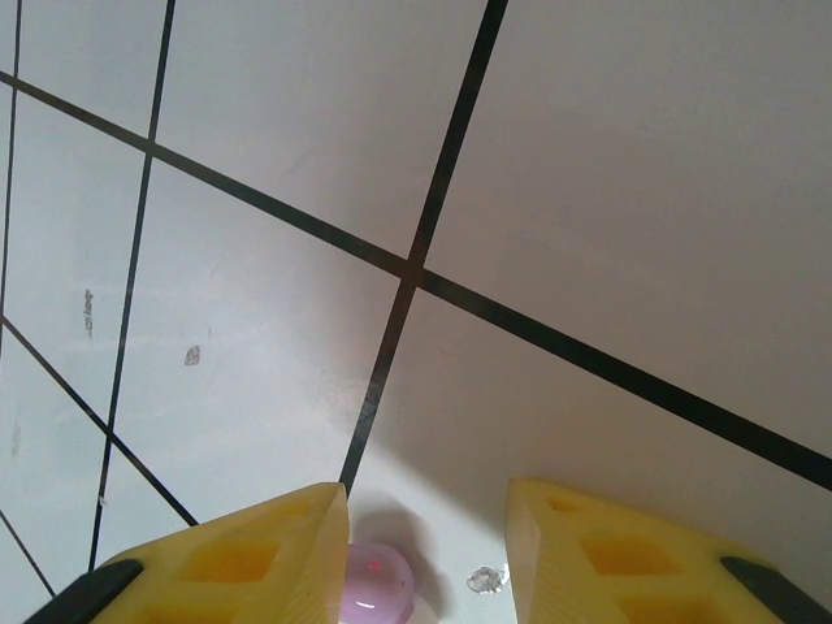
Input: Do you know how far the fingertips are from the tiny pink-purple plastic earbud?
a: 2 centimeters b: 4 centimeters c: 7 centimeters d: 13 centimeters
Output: a: 2 centimeters
